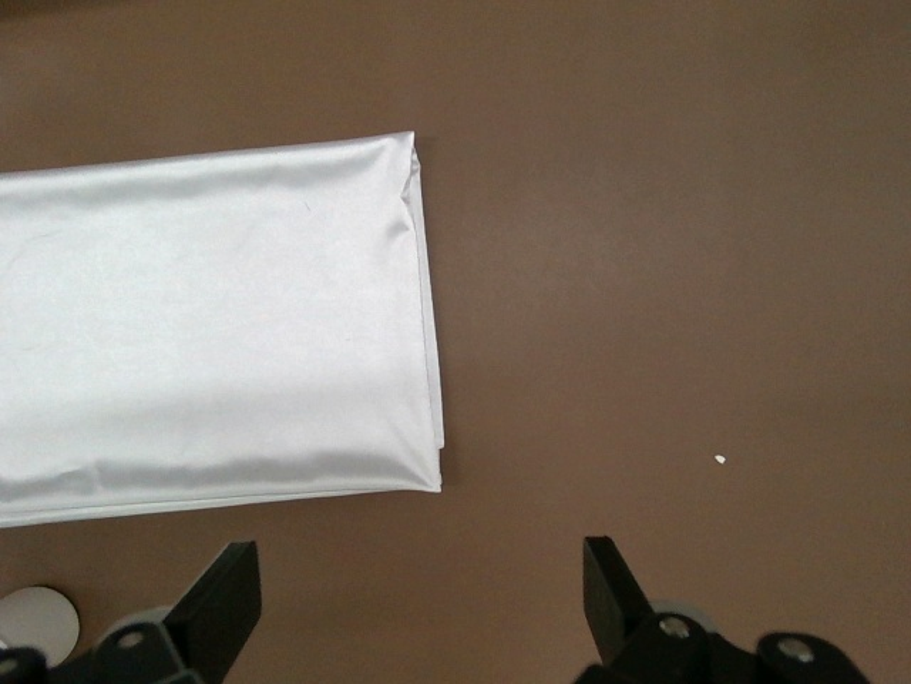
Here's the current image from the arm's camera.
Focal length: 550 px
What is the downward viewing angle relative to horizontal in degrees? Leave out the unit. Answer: 87
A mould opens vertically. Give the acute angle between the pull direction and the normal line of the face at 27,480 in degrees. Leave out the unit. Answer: 1
